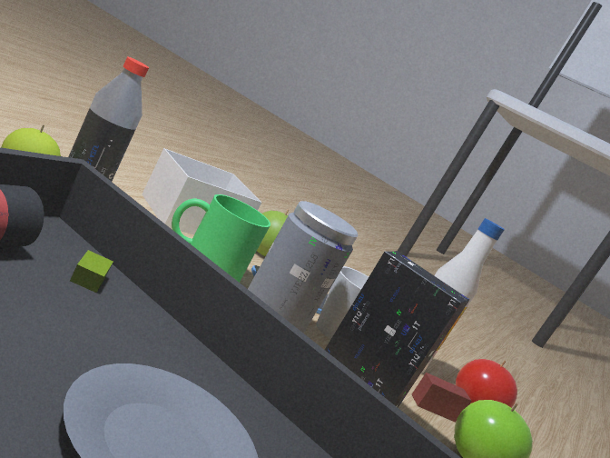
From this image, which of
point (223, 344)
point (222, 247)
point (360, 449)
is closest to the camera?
point (360, 449)

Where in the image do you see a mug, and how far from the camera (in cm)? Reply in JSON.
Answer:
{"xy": [226, 232], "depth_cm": 76.2}

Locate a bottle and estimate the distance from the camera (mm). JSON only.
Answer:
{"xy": [112, 121], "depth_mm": 756}

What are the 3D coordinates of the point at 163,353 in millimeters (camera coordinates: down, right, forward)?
(116, -132, 559)

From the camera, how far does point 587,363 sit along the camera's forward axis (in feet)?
5.000

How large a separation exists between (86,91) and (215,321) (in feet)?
3.329

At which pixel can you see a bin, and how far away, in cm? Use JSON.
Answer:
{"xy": [182, 188], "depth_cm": 85.5}

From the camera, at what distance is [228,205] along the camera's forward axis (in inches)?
32.68

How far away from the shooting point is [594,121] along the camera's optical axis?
8.474ft

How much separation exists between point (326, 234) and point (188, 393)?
259 mm

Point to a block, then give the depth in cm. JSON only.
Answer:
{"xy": [440, 397], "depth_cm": 75.8}

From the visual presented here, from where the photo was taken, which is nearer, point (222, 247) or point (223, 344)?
point (223, 344)

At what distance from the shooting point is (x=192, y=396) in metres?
0.499

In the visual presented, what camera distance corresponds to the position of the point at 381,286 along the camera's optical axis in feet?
2.136

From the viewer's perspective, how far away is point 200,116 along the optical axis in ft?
6.355

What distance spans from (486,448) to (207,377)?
310mm

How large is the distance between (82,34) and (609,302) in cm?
236.5

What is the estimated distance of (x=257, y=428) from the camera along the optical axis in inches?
20.85

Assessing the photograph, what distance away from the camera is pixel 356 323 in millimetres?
663

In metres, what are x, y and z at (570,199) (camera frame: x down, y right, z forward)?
(-0.124, 1.117, 2.617)

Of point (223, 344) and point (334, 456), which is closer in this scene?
point (334, 456)
